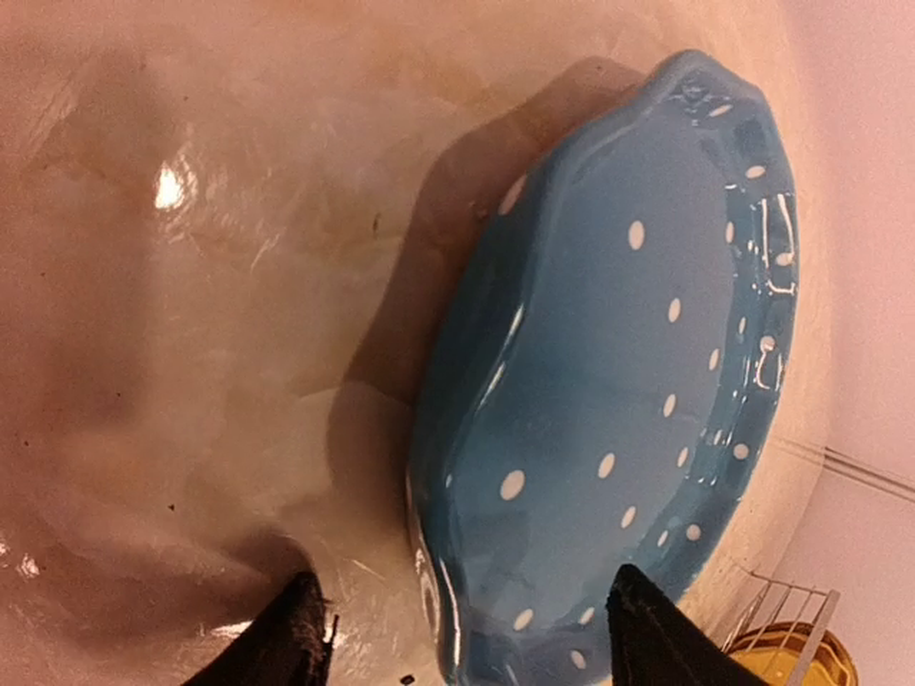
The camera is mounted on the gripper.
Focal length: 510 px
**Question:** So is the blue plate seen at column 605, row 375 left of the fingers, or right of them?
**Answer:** right

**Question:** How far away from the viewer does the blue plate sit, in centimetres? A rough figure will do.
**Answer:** about 12 cm

